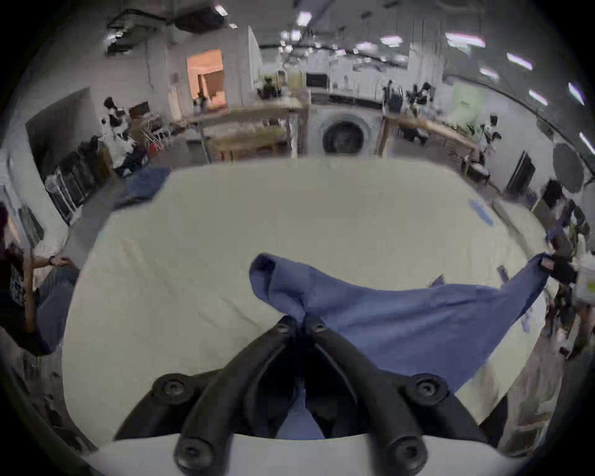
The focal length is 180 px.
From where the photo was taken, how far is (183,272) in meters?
0.362

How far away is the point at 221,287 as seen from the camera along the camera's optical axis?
34.9 cm

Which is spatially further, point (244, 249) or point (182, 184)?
point (182, 184)

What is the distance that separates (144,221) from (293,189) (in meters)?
0.549

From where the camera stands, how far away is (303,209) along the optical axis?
0.525 meters

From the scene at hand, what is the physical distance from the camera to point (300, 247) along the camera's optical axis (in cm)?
43.2

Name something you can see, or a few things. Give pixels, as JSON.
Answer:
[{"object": "shirt", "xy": [402, 315]}]

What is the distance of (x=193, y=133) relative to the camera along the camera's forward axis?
257.0cm

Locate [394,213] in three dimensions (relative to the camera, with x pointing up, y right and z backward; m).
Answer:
(0.084, 0.326, -0.534)

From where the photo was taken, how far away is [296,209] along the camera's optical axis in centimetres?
52.4

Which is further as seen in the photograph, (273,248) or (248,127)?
(248,127)

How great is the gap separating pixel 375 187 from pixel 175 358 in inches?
31.36

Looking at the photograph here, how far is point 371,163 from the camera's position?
30.64 inches

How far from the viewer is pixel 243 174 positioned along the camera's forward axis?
0.663 meters

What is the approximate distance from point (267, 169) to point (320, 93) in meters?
0.808

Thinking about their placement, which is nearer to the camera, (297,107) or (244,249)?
(244,249)

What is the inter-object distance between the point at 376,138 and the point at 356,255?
129.7 cm

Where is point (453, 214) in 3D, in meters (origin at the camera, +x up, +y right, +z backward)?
(0.099, 0.653, -0.549)
